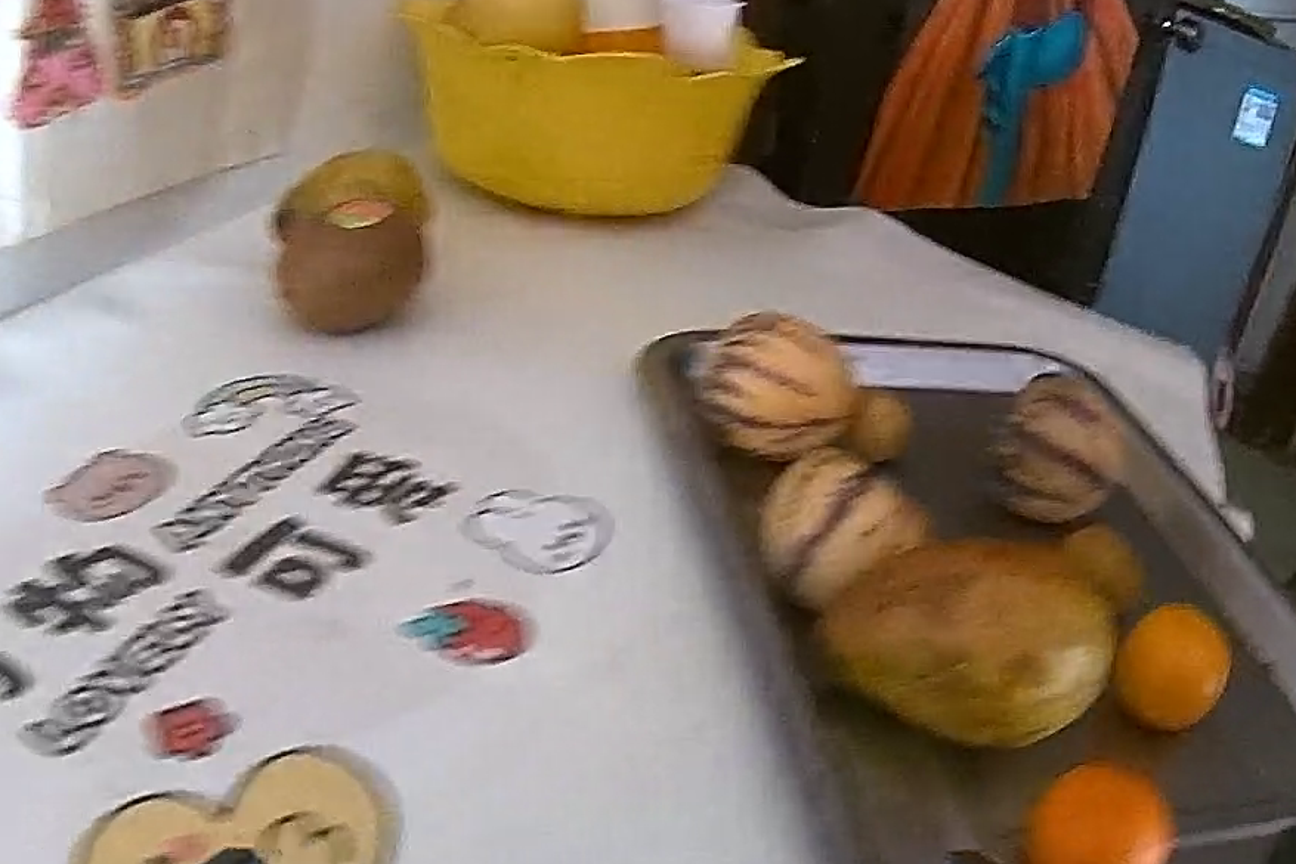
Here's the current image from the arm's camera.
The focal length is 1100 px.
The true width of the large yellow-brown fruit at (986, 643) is 49 millimeters.
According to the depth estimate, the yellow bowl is 504 millimeters from the camera.
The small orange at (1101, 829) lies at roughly 220 millimeters from the camera.
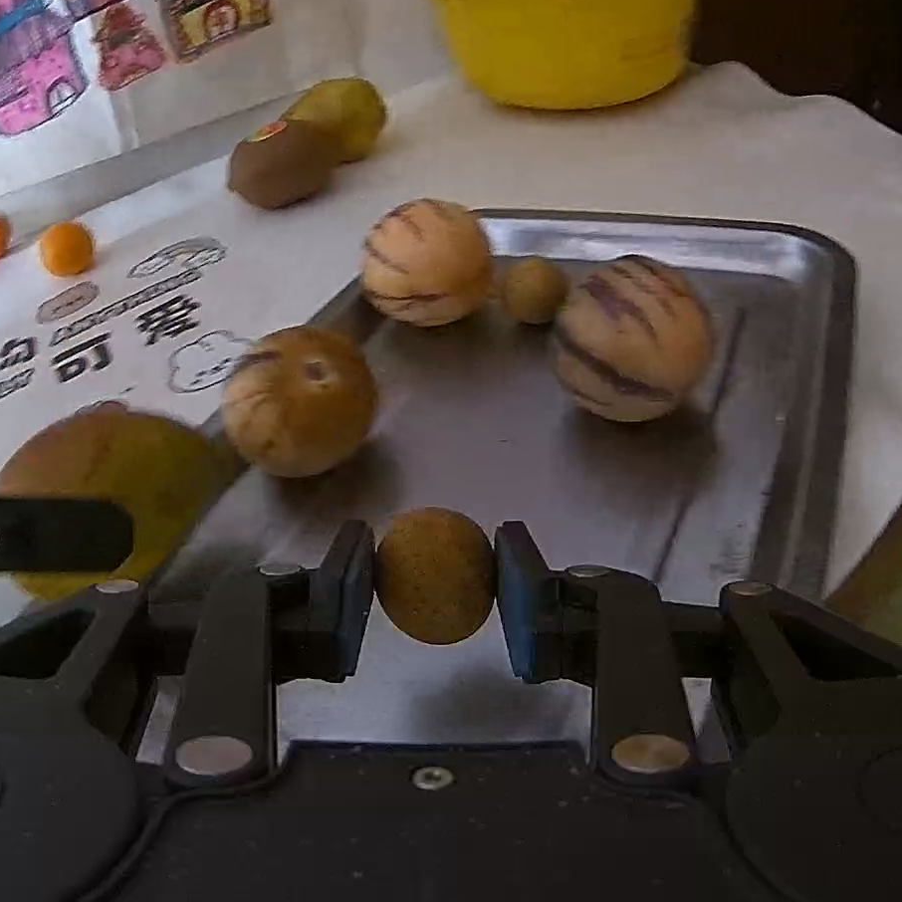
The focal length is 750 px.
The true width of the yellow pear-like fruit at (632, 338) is 48 millimeters.
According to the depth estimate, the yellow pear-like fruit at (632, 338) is 205 millimeters from the camera.
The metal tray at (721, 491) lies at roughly 203 millimeters from the camera.
